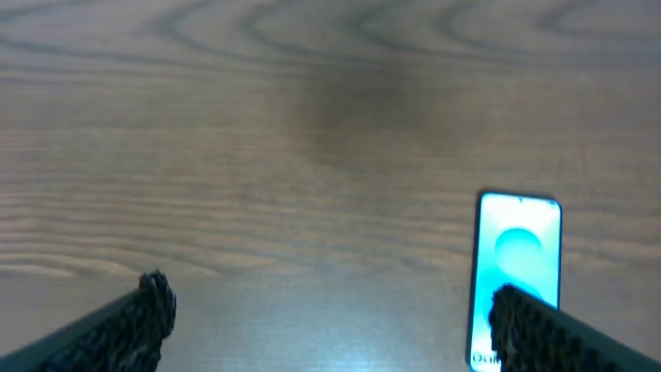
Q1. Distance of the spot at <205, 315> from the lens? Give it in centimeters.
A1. 30.2 centimeters

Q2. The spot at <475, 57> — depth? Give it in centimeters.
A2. 33.8 centimeters

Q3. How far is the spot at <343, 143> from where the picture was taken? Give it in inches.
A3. 12.8 inches

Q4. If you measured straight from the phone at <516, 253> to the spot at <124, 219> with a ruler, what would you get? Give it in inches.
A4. 14.3 inches

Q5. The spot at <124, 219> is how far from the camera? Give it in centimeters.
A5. 31.7 centimeters

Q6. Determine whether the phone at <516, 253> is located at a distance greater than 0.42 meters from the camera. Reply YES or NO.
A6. NO

